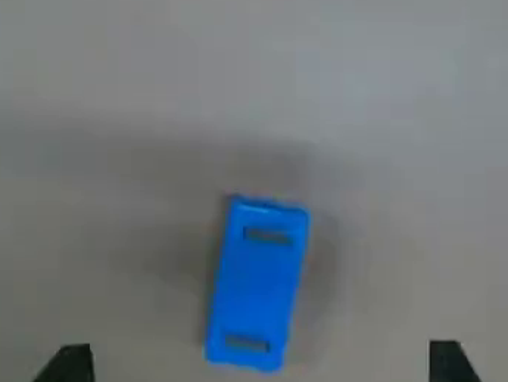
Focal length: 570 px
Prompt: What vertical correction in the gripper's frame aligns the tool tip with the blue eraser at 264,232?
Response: 2.6 cm down.

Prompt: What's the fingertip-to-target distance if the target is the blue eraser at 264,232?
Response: 21.5 cm.

